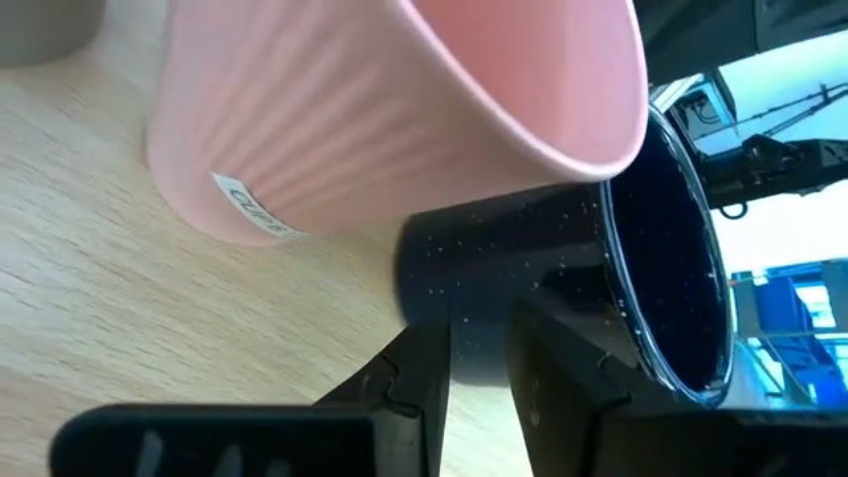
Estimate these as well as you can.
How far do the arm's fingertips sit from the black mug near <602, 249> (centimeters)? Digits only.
3.9

